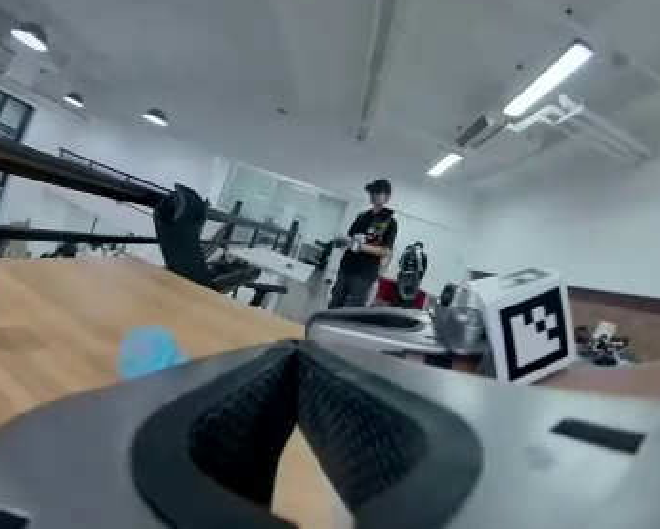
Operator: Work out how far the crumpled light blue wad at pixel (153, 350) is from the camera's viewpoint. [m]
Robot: About 0.43 metres
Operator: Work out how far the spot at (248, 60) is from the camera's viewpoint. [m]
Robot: About 3.49 metres
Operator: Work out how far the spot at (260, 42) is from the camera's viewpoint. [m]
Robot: About 3.06 metres
